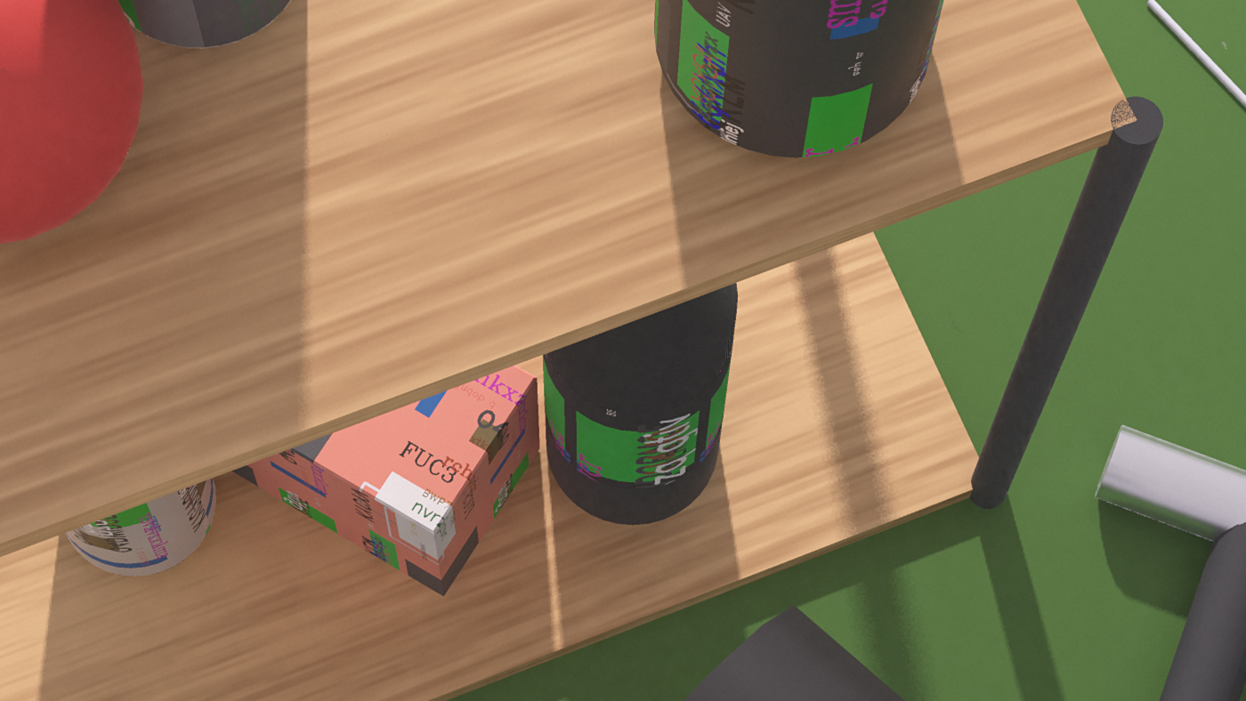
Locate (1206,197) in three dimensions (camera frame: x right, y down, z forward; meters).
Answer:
(0.211, -0.055, 1.099)

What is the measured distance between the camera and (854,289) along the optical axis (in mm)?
1075

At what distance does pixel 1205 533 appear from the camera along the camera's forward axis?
103.9 cm

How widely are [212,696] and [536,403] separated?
0.486ft

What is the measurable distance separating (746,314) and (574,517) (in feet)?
0.315

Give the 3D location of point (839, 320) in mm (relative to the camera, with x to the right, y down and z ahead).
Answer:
(76, -10, 1071)

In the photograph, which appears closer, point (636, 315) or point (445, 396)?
point (636, 315)

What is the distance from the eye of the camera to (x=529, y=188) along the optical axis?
0.764m

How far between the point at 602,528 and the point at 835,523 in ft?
0.263

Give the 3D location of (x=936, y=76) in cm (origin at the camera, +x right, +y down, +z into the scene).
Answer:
(8.0, -7.0, 77.7)

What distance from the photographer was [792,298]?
1074mm

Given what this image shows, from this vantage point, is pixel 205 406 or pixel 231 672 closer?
pixel 205 406

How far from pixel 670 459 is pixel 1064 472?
159 mm

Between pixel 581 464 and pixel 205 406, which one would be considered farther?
pixel 581 464

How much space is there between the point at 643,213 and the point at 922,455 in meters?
0.316

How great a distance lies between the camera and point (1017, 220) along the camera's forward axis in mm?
1095

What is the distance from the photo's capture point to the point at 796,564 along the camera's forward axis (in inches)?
41.27

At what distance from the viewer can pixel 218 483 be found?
104.7cm

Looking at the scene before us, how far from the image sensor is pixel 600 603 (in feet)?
3.391

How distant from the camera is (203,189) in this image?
763 millimetres

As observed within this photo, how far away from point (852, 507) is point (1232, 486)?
0.423ft
